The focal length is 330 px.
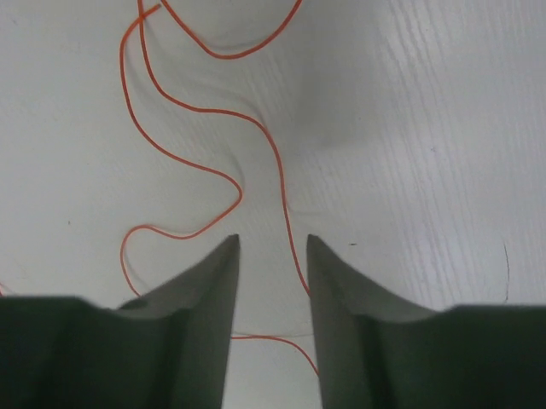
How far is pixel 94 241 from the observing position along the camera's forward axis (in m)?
0.265

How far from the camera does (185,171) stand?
8.55 inches

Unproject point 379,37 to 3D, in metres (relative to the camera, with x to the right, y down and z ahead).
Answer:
(0.051, -0.083, 0.160)

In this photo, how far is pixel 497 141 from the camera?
0.173 metres

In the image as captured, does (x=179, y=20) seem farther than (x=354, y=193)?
No

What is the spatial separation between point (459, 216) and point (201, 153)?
6.40 inches

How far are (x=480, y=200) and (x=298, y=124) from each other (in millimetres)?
115

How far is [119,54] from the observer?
0.188 m

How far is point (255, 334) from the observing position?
0.285m

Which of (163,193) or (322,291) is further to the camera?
(163,193)

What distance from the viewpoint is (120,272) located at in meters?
0.277

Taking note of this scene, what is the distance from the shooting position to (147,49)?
0.602ft

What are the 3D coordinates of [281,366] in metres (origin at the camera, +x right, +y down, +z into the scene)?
(0.006, 0.148, 0.303)

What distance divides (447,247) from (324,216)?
3.20 inches

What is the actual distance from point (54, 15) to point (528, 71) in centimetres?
25.0

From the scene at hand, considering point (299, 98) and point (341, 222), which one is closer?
point (299, 98)

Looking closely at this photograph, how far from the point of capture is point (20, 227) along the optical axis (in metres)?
0.273
